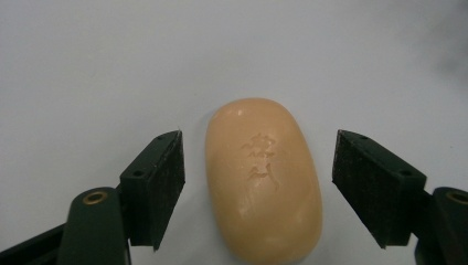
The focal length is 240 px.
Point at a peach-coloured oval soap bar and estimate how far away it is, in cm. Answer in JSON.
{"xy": [261, 170], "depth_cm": 11.9}
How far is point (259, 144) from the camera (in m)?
0.126
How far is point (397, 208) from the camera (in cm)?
6.6
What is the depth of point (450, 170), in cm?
14.5
